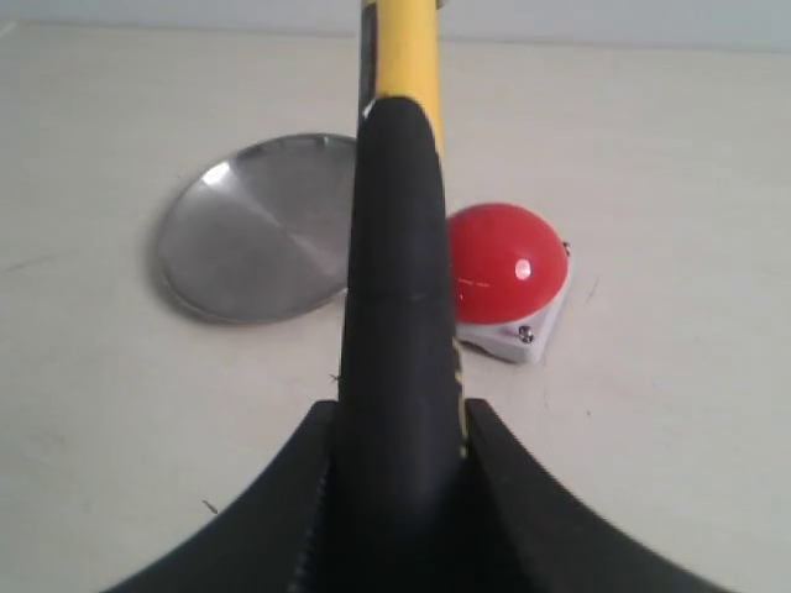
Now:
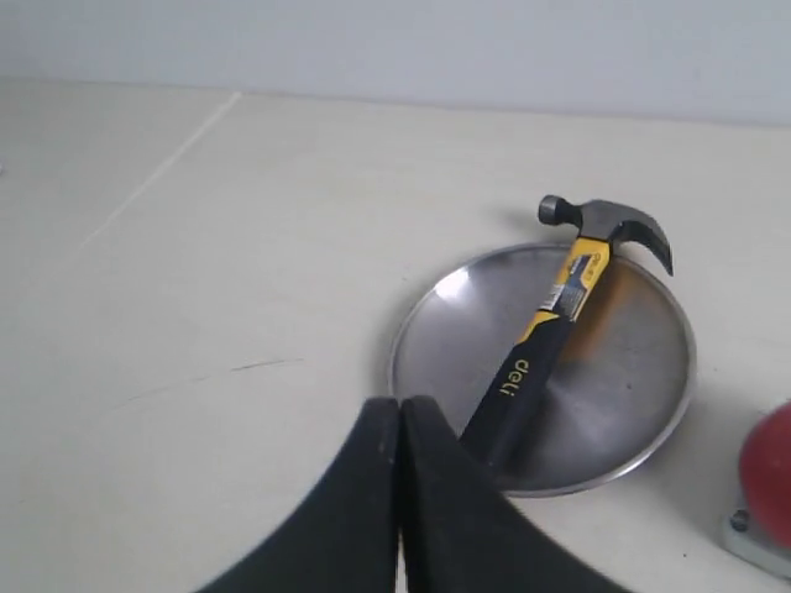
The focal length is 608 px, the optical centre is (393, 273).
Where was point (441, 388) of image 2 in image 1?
[207, 257]
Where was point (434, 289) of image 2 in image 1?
[201, 179]
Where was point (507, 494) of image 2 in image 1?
[256, 323]
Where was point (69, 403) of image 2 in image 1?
out of view
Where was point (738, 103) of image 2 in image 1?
[451, 13]
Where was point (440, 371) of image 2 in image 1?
[206, 244]
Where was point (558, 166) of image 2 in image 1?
[314, 73]
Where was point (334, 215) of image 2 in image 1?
[107, 128]
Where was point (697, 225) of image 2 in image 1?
hidden
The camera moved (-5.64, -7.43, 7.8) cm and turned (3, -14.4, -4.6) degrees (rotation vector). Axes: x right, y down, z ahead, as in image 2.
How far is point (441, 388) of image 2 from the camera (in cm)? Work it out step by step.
In image 1: (207, 257)
Lens distortion: small
With the camera's turn undone = (207, 257) rotated by (-3, 14.4, 4.6) degrees = (366, 281)
Shift in y = 281 - 388 = -107 px
Pixels from centre = 281 - 273 = 8 px
Depth = (focal length * move down - pixels from centre * move ahead) / shift = (608 * (-7.43) - 8 * 7.8) / (-107) = (-4517.44 - 62.4) / (-107) = -4579.84 / (-107) = 42.8 cm
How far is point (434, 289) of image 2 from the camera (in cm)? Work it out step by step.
In image 1: (201, 179)
Lens distortion: small
With the camera's turn undone = (201, 179) rotated by (-3, 14.4, 4.6) degrees = (367, 207)
Shift in y = 207 - 289 = -82 px
Pixels from centre = 207 - 273 = -66 px
Depth = (focal length * move down - pixels from centre * move ahead) / shift = (608 * (-7.43) - (-66) * 7.8) / (-82) = (-4517.44 - (-514.8)) / (-82) = -4002.64 / (-82) = 48.8 cm
